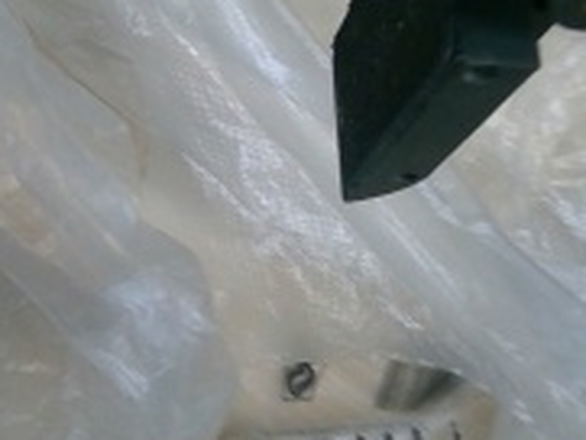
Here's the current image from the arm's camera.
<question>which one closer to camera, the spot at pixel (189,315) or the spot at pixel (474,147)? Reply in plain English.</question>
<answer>In the comparison between the spot at pixel (189,315) and the spot at pixel (474,147), the closer to the camera is the spot at pixel (189,315).</answer>
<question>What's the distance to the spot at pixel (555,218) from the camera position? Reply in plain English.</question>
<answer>The spot at pixel (555,218) sits 26.3 cm from the camera.</answer>
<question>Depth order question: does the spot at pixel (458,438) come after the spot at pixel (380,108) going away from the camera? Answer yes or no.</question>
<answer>yes</answer>
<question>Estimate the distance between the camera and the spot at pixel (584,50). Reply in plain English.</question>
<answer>In camera coordinates, the spot at pixel (584,50) has a depth of 25.0 cm.</answer>
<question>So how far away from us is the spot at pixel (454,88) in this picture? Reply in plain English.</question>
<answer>The camera sees the spot at pixel (454,88) at a depth of 7.3 cm.</answer>
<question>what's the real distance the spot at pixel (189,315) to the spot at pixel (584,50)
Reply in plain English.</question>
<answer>The vector from the spot at pixel (189,315) to the spot at pixel (584,50) has a length of 16.1 cm.</answer>
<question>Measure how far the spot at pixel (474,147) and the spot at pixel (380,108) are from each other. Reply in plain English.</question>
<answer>Measured in 3D, the distance from the spot at pixel (474,147) to the spot at pixel (380,108) is 16.7 cm.</answer>
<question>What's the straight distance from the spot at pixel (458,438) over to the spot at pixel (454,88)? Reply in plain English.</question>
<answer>The distance of the spot at pixel (458,438) from the spot at pixel (454,88) is about 21.4 cm.</answer>
